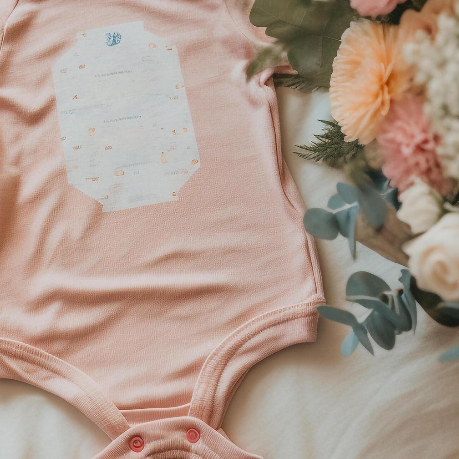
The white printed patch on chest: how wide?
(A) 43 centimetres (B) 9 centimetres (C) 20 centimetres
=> (B) 9 centimetres
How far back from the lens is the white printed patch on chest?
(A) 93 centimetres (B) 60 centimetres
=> (B) 60 centimetres
